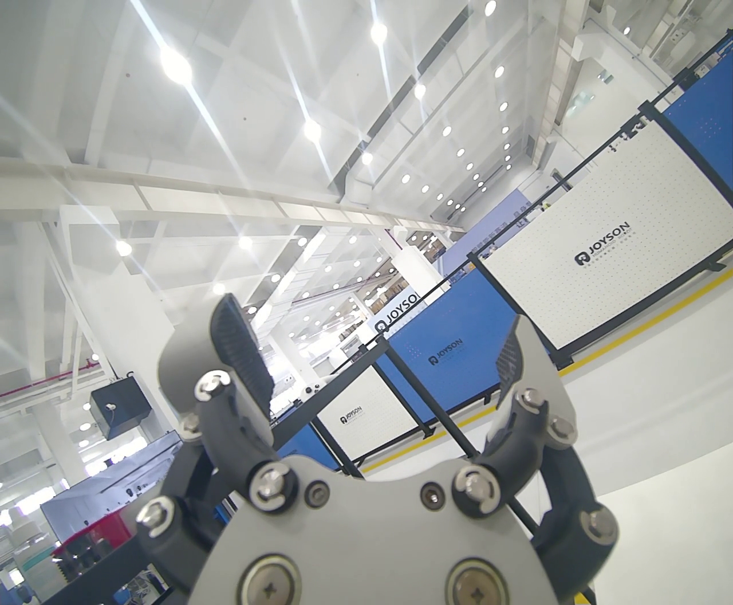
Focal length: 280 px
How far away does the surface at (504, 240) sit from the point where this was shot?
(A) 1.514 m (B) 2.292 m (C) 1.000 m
B
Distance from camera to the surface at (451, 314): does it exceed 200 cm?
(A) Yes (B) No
A
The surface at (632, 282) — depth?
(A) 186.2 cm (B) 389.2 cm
A
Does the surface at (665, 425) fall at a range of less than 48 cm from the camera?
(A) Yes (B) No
B
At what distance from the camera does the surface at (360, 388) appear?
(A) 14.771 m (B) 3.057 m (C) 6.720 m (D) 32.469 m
B
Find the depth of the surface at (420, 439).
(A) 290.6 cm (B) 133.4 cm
A
